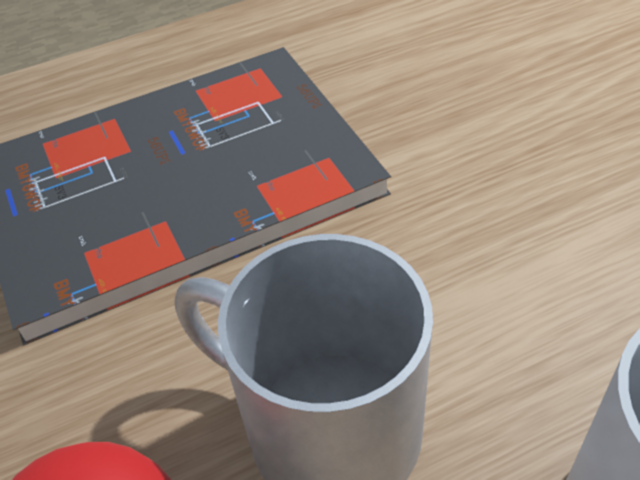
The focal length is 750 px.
What's the z-distance of the surface at x=314, y=378 from the camera? Give it in inches. Approx. 14.2 inches
How far into the scene is the surface at x=42, y=187, counting from the camera? Give it in inches. Approx. 17.5 inches
distance camera the surface at x=235, y=267
Give it in inches. Approx. 16.3 inches
the book near x=171, y=189 vs the mug near x=322, y=351, which is further away The book
Out of the surface at x=394, y=290 and the surface at x=259, y=146, which is closer in? The surface at x=394, y=290
Please tell me the depth of the surface at x=595, y=87 as seen from the camera. Give it in inches. Approx. 19.5 inches
Please report the distance between the lens and the surface at x=277, y=311. Give it in inches. Approx. 12.8 inches
